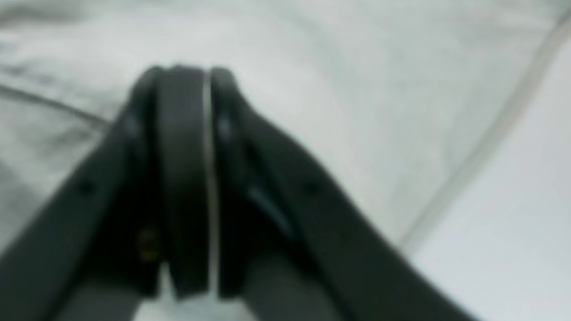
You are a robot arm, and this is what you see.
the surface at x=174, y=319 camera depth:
149 mm
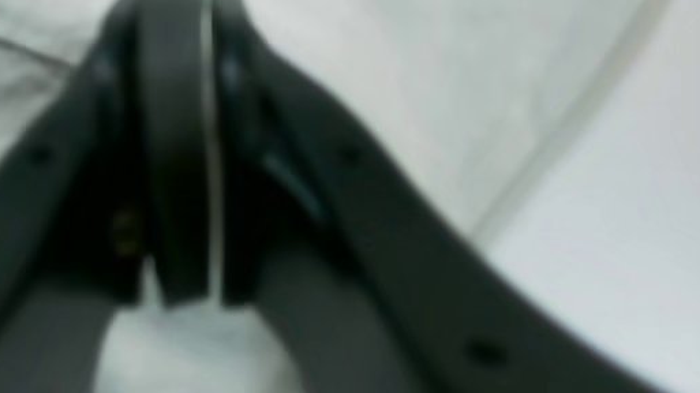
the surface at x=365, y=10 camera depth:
157 mm
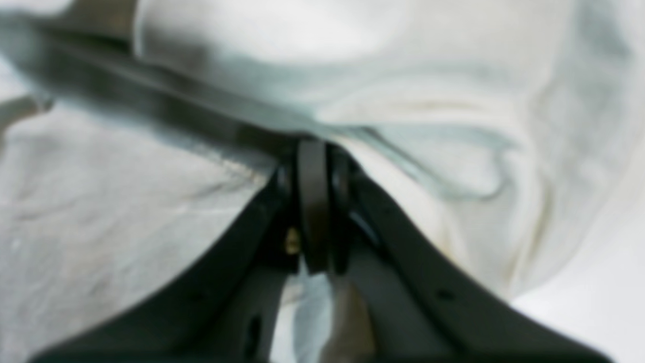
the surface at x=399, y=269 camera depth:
64 mm
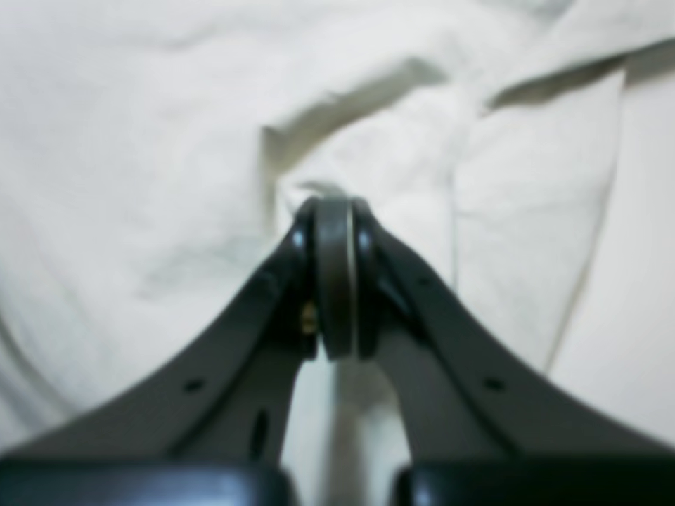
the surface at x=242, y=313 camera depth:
75 mm
